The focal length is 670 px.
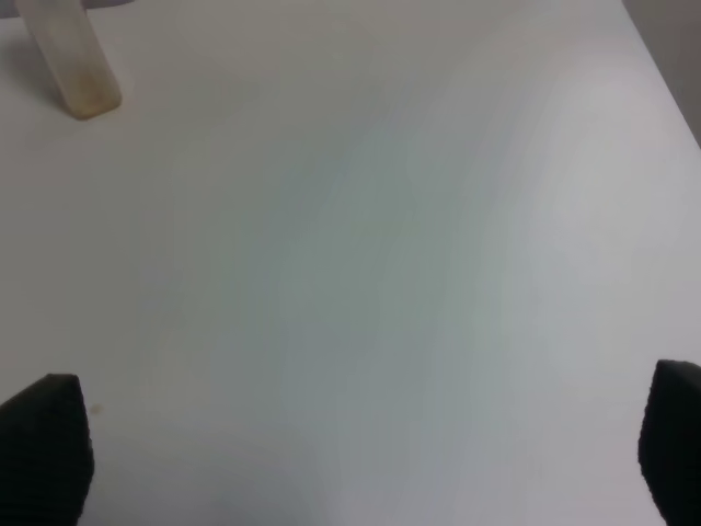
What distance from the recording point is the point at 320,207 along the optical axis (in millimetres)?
505

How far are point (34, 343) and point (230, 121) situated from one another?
0.239 meters

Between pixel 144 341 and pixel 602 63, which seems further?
pixel 602 63

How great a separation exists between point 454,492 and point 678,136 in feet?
1.192

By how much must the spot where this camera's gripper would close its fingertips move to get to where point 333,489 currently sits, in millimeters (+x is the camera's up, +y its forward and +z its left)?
(-96, 255, 13)

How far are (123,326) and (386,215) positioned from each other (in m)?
0.201

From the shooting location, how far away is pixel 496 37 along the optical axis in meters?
0.640

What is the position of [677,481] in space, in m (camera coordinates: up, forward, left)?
(-0.037, 0.113, -0.054)

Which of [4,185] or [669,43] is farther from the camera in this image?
[669,43]

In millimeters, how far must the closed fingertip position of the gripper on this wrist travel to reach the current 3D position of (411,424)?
289

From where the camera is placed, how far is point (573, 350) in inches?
17.00

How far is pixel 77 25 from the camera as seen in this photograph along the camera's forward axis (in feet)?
1.652

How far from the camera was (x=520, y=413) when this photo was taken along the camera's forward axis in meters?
0.404

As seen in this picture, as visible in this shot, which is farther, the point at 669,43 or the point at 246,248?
the point at 669,43

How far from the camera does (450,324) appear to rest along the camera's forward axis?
17.41 inches

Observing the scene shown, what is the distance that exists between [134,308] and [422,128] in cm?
27.4

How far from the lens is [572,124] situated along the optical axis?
1.854ft

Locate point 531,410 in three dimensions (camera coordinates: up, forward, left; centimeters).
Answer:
(-8.9, 40.6, -10.8)

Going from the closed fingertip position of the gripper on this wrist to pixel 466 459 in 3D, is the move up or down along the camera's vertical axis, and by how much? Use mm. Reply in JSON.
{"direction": "down", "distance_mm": 83}

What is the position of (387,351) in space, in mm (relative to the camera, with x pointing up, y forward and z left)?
(-56, 430, -22)

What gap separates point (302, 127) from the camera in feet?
1.839

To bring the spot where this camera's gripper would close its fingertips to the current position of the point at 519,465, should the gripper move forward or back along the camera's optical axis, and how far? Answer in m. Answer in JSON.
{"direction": "forward", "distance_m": 0.265}

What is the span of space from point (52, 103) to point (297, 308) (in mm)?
303

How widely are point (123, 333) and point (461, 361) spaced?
219 mm

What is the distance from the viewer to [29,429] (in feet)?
0.314
